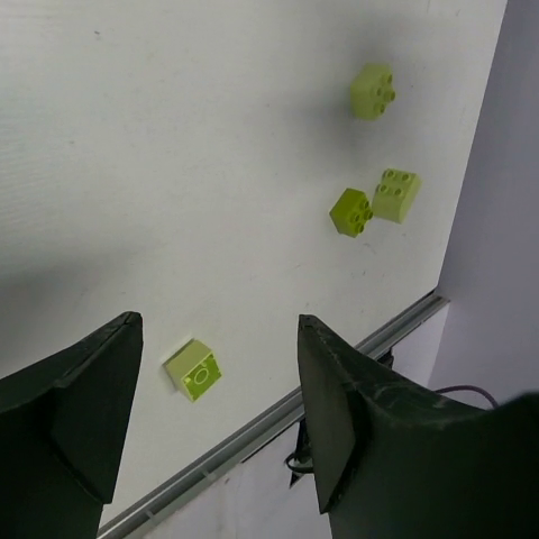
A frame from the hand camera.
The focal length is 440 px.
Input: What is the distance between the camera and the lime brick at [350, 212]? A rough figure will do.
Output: That's 40 cm.
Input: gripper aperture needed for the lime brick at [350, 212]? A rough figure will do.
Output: About 3 cm, judging by the image.
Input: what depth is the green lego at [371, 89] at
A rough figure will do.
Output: Approximately 35 cm.
